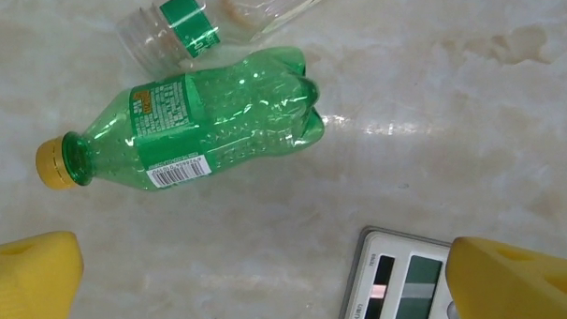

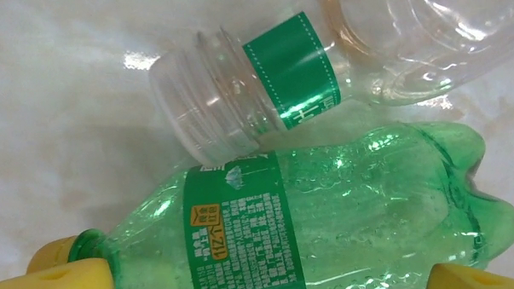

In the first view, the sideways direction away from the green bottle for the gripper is right.
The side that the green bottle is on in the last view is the right.
